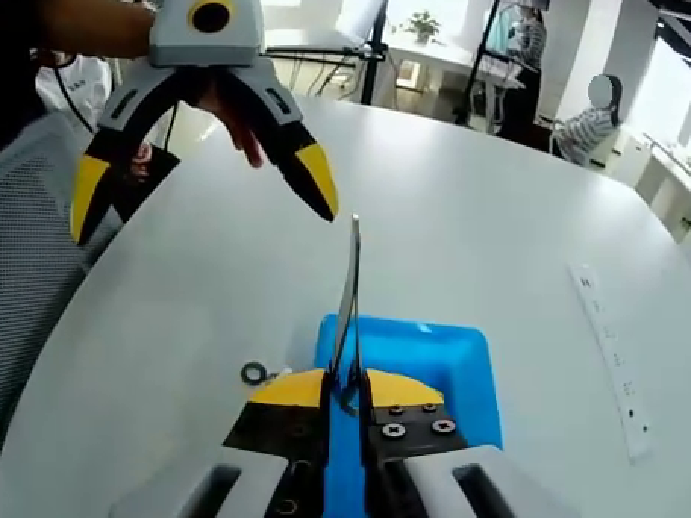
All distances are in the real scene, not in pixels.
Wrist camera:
The spot at [609, 123] to the spot at [546, 76], how far? 250.4 centimetres
please estimate depth for the spot at [422, 143] 57.9 centimetres
Is the spot at [144, 127] more than 7.5 centimetres from where the picture was taken? (Y/N) Y
Range to the spot at [570, 82]? 290.2 centimetres
Can you tell if the spot at [362, 184] is more than 30 centimetres away from the camera? (Y/N) Y
what is distance of the spot at [609, 123] to the camera 125.9 centimetres
If you measured straight from the spot at [362, 184] to the spot at [422, 143] with a ruler, what would you get? 22.3 centimetres
